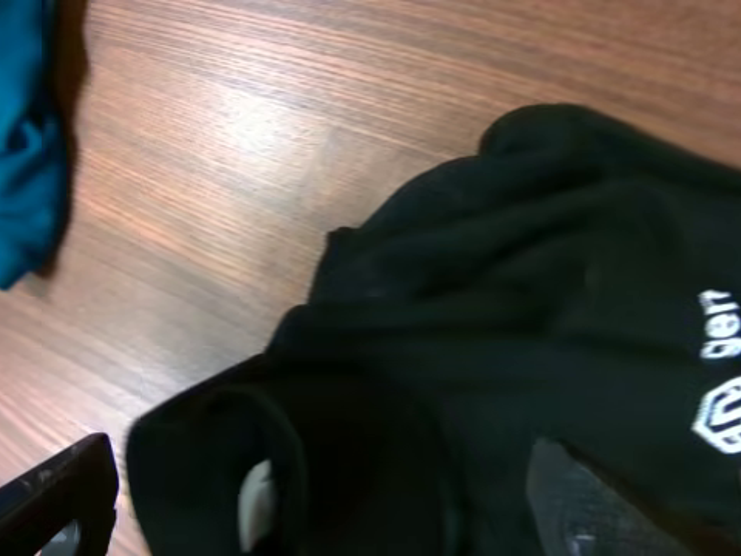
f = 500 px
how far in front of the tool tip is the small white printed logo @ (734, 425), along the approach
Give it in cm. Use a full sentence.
Depth-wise, along the approach, the small white printed logo @ (734, 425) lies in front of the fingers by 5.1 cm.

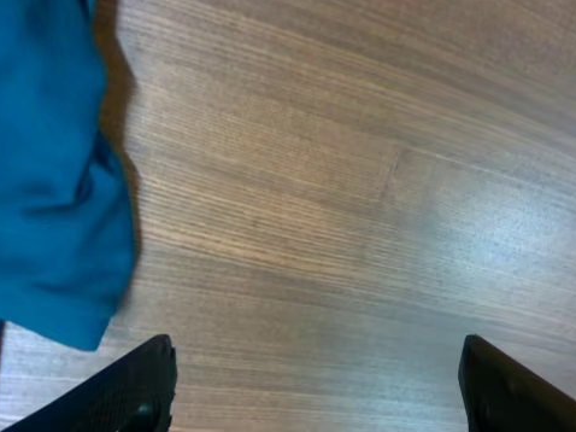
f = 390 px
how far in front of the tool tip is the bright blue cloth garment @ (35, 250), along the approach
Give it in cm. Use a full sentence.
Depth-wise, along the approach, the bright blue cloth garment @ (35, 250) lies in front of the fingers by 8.8 cm.

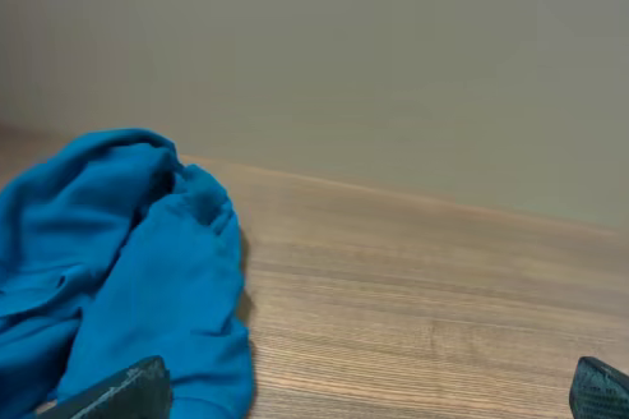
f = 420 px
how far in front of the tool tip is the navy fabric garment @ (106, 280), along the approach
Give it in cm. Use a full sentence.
Depth-wise, along the approach, the navy fabric garment @ (106, 280) lies in front of the fingers by 18.0 cm.

